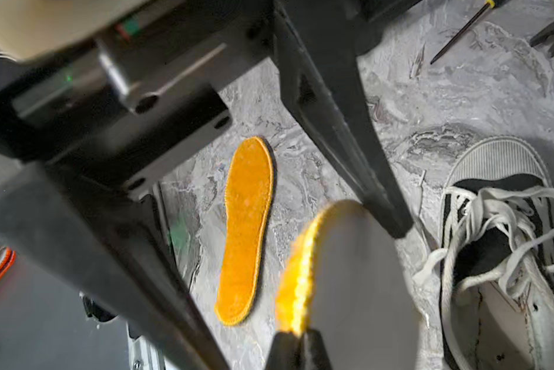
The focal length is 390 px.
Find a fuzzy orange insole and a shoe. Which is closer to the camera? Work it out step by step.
Fuzzy orange insole: at (248, 190), depth ≈ 53.7 cm
Shoe: at (511, 369), depth ≈ 28.9 cm
Comparison: 28.9 < 53.7
Closer to the camera: shoe
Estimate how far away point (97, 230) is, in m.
0.116
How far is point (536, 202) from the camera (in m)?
0.317
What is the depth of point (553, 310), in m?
0.274
